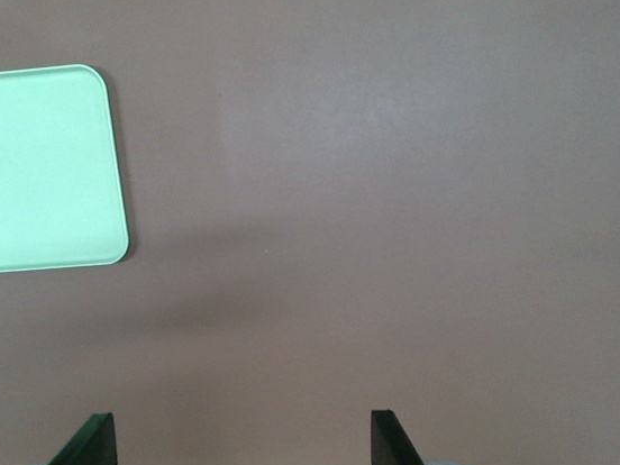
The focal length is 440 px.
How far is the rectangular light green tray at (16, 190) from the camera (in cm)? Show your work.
True size ≈ 26.8 cm
Opposite edges: (5, 72), (20, 269)
Size in pixels = √((20 − 5)² + (269 − 72)²) = 198 px
Distance = focal length × true size ÷ size in pixels = 440 × 26.8 ÷ 198 = 59.6 cm
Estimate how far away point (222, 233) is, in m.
0.60
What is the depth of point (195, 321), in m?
0.63
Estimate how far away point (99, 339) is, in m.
0.65
